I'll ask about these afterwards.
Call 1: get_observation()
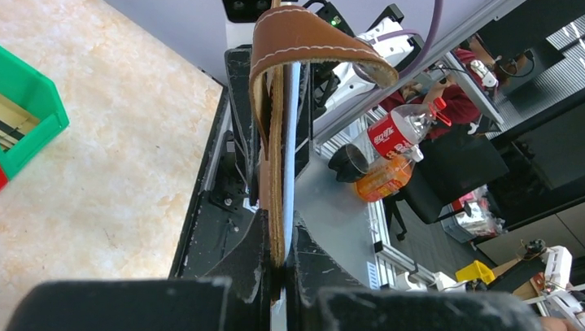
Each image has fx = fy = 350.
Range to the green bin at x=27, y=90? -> 0.4 m.
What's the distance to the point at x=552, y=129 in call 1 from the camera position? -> 4.3 m.
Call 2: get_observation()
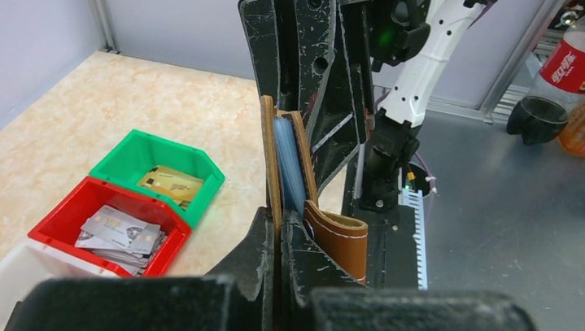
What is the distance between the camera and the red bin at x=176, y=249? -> 0.5 m.
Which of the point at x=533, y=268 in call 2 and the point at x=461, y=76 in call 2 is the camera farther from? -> The point at x=461, y=76 in call 2.
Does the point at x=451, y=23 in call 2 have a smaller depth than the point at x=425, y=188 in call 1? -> Yes.
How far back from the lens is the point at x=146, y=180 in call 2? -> 0.6 m.
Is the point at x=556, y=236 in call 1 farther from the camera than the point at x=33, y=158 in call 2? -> Yes.
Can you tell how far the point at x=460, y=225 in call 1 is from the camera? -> 3.9 m.
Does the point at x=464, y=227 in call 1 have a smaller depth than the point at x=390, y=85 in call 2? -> No.
